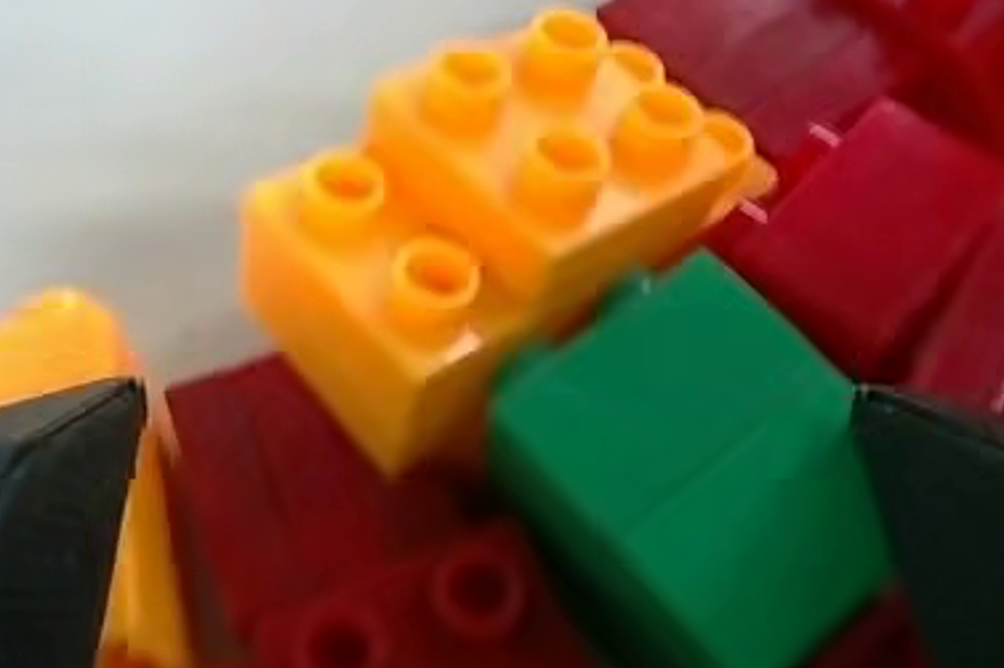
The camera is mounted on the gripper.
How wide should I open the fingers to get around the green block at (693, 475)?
around 34 mm

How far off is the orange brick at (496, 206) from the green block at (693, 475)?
around 34 mm

